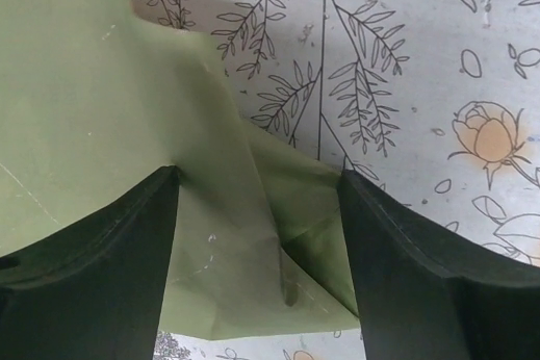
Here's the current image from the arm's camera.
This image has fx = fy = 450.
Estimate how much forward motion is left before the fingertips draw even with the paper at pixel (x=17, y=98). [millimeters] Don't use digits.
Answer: forty-eight millimetres
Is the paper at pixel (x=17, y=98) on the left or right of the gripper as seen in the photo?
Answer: left
